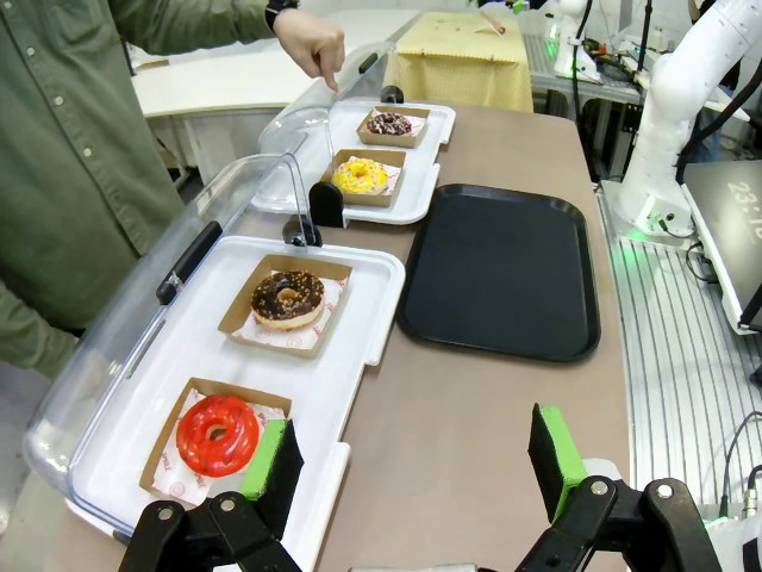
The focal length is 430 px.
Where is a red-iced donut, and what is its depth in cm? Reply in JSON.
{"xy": [218, 431], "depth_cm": 41.1}
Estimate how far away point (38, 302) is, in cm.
42.9
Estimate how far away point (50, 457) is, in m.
0.24
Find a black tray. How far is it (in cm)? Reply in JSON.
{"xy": [501, 280], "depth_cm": 57.7}
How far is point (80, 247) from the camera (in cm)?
44.4
